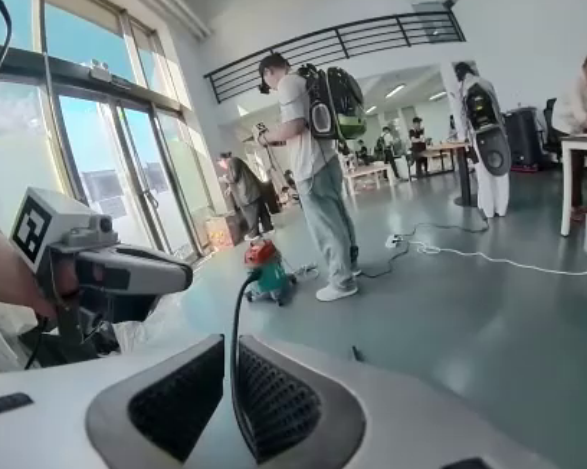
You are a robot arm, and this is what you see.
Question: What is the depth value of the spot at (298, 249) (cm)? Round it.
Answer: 258 cm

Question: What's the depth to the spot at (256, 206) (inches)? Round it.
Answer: 128 in

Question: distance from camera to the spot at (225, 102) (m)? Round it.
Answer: 4.20 m

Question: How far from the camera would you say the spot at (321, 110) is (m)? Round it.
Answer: 1.11 m

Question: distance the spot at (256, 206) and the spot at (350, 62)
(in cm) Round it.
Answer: 365 cm

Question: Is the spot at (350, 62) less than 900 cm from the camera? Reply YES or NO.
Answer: YES

